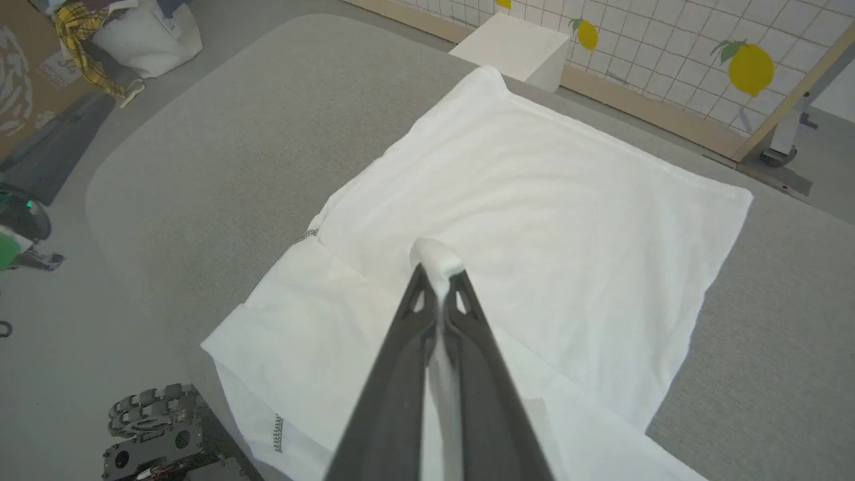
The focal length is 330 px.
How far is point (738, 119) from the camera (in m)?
0.69
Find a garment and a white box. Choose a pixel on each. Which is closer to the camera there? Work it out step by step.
Garment: pixel (78, 22), depth ≈ 95.9 cm
White box: pixel (515, 45), depth ≈ 81.5 cm
Comparison: 81.5 < 95.9
Answer: white box
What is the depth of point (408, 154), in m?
0.37
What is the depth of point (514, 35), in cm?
83.8
